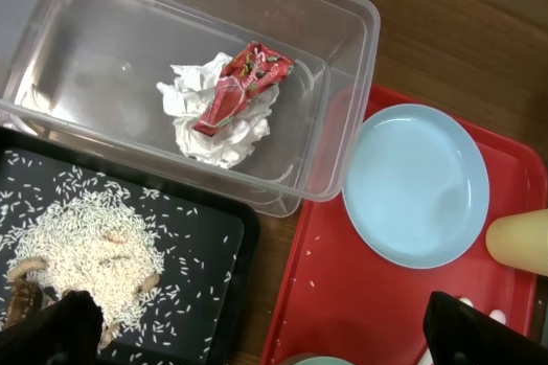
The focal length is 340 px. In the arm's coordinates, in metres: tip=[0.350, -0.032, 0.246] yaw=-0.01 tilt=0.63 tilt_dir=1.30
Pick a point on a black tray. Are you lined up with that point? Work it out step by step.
Black tray: at (221, 272)
Where the gripper would land if lowered straight down: (214, 259)
Offset right in the picture: about 0.007 m
Offset up in the picture: about -0.013 m
Picture right, in the arm's axes = (cos(yaw), sin(yaw)) = (cos(-0.01), sin(-0.01)) = (1.000, -0.010)
Picture up, in the arm's axes = (-sin(yaw), cos(yaw)) = (0.010, 1.000)
Move = offset right * picture right + offset up * picture up = 0.007 * (1.000, -0.010) + (-0.013) * (0.010, 1.000) = (0.007, -0.013) m
New position = tip + move = (0.350, -0.032) + (0.007, -0.013) = (0.357, -0.045) m
Distance to move = sqrt(0.007^2 + (-0.013)^2) = 0.015 m
Lined up (within 0.02 m)? 0.015 < 0.02, so yes
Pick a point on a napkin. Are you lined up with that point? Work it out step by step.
Napkin: at (220, 150)
Where the gripper would land if lowered straight down: (214, 259)
Offset right in the picture: about -0.001 m
Offset up in the picture: about 0.101 m
Picture right, in the arm's axes = (cos(yaw), sin(yaw)) = (cos(-0.01), sin(-0.01)) = (1.000, -0.010)
Picture up, in the arm's axes = (-sin(yaw), cos(yaw)) = (0.010, 1.000)
Move = offset right * picture right + offset up * picture up = -0.001 * (1.000, -0.010) + 0.101 * (0.010, 1.000) = (0.000, 0.101) m
New position = tip + move = (0.350, -0.032) + (0.000, 0.101) = (0.350, 0.069) m
Distance to move = sqrt(0.000^2 + 0.101^2) = 0.101 m
Lined up (within 0.02 m)? 0.101 >= 0.02, so no
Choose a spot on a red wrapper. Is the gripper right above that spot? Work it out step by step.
Red wrapper: at (247, 84)
Where the gripper would land if lowered straight down: (214, 259)
Offset right in the picture: about 0.024 m
Offset up in the picture: about 0.170 m
Picture right, in the arm's axes = (cos(yaw), sin(yaw)) = (cos(-0.01), sin(-0.01)) = (1.000, -0.010)
Picture up, in the arm's axes = (-sin(yaw), cos(yaw)) = (0.010, 1.000)
Move = offset right * picture right + offset up * picture up = 0.024 * (1.000, -0.010) + 0.170 * (0.010, 1.000) = (0.026, 0.170) m
New position = tip + move = (0.350, -0.032) + (0.026, 0.170) = (0.376, 0.138) m
Distance to move = sqrt(0.026^2 + 0.170^2) = 0.172 m
Lined up (within 0.02 m)? 0.172 >= 0.02, so no
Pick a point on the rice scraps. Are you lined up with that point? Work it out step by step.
Rice scraps: at (85, 246)
Where the gripper would land if lowered straight down: (214, 259)
Offset right in the picture: about -0.121 m
Offset up in the picture: about 0.012 m
Picture right, in the arm's axes = (cos(yaw), sin(yaw)) = (cos(-0.01), sin(-0.01)) = (1.000, -0.010)
Picture up, in the arm's axes = (-sin(yaw), cos(yaw)) = (0.010, 1.000)
Move = offset right * picture right + offset up * picture up = -0.121 * (1.000, -0.010) + 0.012 * (0.010, 1.000) = (-0.121, 0.013) m
New position = tip + move = (0.350, -0.032) + (-0.121, 0.013) = (0.229, -0.019) m
Distance to move = sqrt((-0.121)^2 + 0.013^2) = 0.122 m
Lined up (within 0.02 m)? 0.122 >= 0.02, so no
